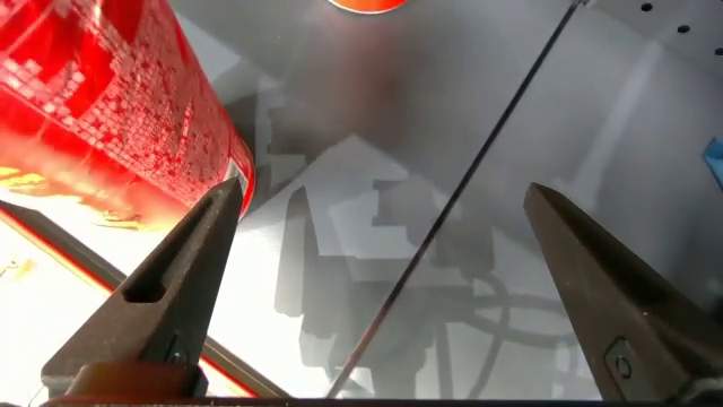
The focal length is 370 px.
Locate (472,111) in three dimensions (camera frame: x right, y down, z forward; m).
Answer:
(0.063, -0.051, 0.207)

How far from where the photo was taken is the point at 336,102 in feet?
0.659

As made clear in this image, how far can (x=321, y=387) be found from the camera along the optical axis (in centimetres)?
16.3

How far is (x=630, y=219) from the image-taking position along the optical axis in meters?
0.198

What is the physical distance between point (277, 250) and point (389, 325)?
63mm

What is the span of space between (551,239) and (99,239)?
0.188 m

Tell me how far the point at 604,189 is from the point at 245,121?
197mm

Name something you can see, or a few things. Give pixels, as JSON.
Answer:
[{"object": "can", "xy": [102, 102]}]

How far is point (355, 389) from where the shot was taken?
0.534ft

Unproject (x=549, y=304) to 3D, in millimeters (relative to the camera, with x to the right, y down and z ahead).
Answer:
(93, 50, 181)

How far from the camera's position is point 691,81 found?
0.215 m

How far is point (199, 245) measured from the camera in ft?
0.288

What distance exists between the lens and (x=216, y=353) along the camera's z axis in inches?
6.40

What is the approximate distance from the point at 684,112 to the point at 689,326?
0.207 m

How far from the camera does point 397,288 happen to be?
17.7cm
